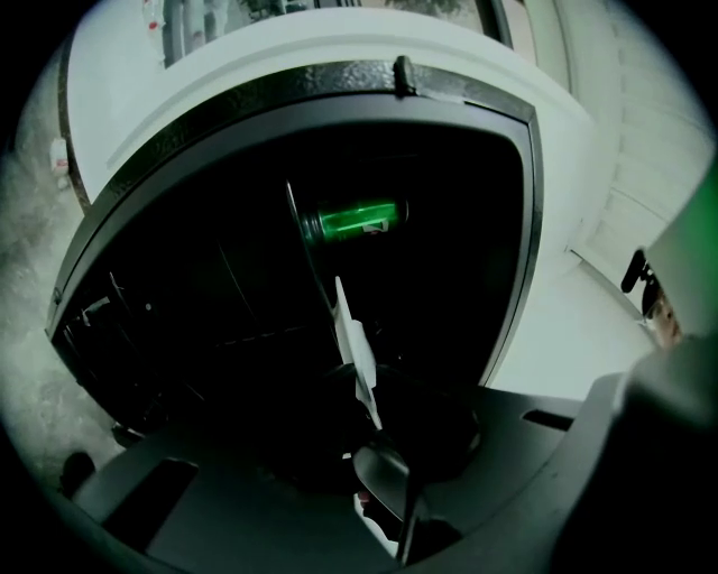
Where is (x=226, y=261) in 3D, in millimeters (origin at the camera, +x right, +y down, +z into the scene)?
(-269, -45, 281)

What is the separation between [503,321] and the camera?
122 millimetres

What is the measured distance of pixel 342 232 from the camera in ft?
0.648

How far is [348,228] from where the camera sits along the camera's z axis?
19.5 centimetres

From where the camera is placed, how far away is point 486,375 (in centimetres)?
16.1

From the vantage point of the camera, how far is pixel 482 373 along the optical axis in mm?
158

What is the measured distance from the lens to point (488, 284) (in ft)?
0.421

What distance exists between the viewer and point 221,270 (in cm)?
28.9

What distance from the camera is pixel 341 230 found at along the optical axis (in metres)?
0.195

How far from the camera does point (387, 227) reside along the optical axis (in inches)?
8.09
